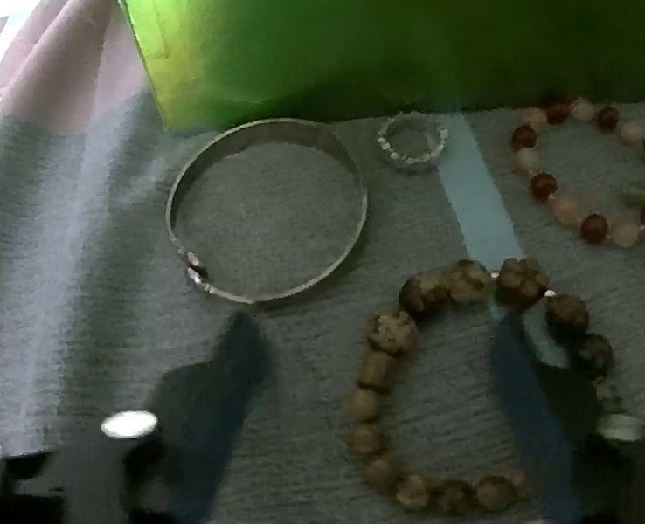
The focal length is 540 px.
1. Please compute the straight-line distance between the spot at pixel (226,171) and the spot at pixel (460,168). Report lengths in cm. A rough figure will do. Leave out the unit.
7
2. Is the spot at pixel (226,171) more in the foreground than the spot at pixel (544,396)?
no
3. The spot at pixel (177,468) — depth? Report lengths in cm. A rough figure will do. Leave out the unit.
8
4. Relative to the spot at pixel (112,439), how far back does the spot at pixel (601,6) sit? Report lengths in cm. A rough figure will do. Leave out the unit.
5
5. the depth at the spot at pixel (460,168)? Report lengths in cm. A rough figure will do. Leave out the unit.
16
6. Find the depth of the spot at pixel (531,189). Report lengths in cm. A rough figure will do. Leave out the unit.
15
